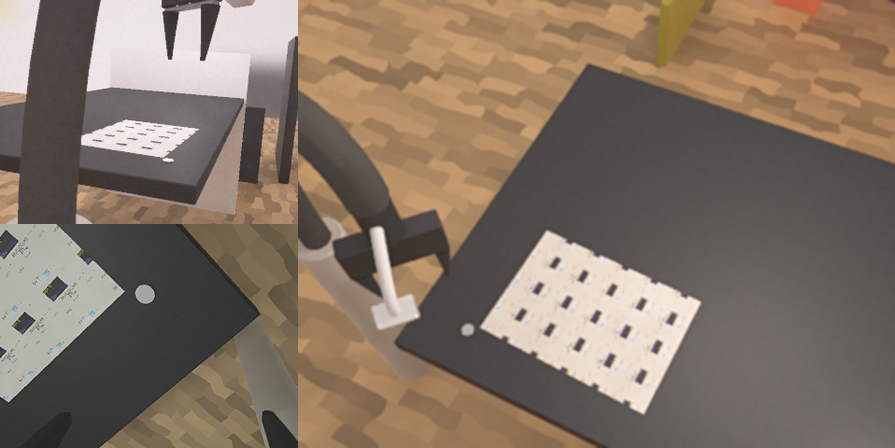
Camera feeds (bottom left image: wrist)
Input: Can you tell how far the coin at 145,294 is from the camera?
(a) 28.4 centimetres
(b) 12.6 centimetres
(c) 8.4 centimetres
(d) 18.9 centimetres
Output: (a) 28.4 centimetres
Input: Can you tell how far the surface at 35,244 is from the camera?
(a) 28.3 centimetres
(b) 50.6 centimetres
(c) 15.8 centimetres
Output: (a) 28.3 centimetres
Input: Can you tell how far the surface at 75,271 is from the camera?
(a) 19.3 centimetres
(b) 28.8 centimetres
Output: (b) 28.8 centimetres
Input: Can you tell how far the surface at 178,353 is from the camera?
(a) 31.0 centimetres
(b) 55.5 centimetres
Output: (a) 31.0 centimetres
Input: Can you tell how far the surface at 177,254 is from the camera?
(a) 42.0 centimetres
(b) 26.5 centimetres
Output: (b) 26.5 centimetres
